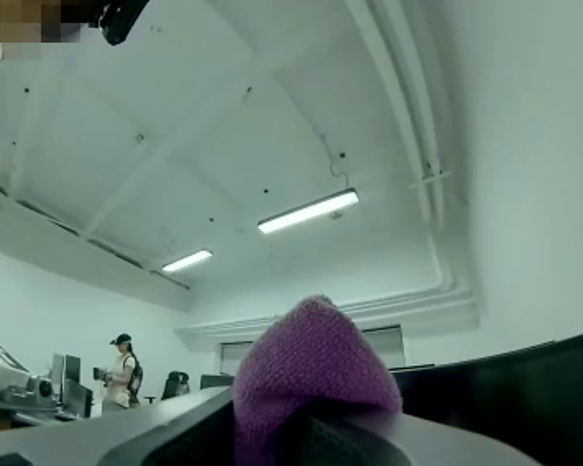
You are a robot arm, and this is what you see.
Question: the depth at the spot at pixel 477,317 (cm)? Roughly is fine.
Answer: 275 centimetres

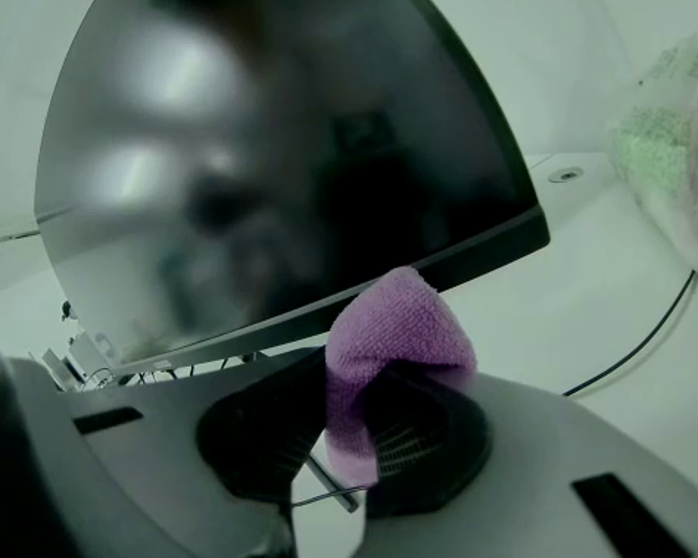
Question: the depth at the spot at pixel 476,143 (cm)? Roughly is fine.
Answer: 7 centimetres

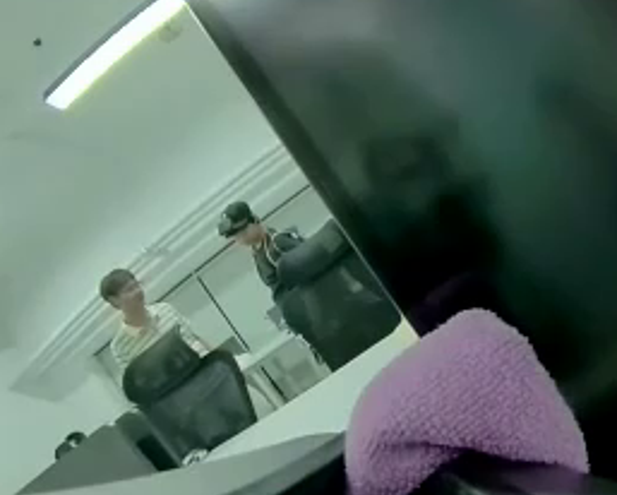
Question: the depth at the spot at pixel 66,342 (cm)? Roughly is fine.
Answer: 375 centimetres

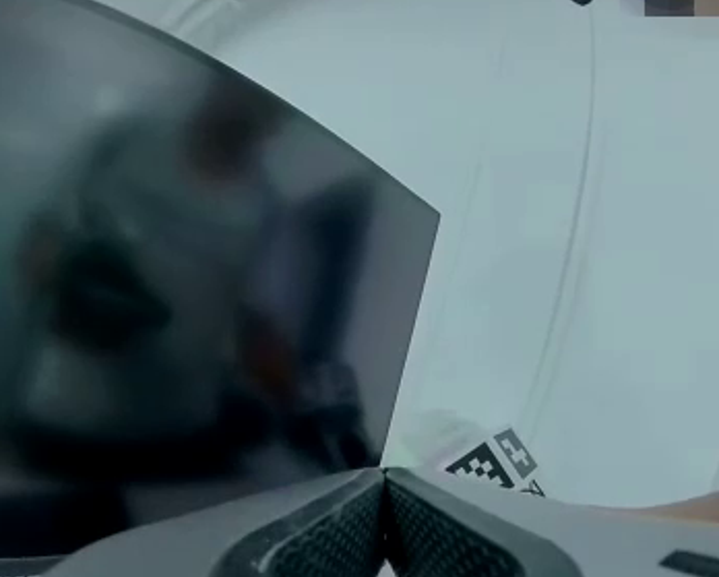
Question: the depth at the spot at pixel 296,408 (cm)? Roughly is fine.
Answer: 26 centimetres

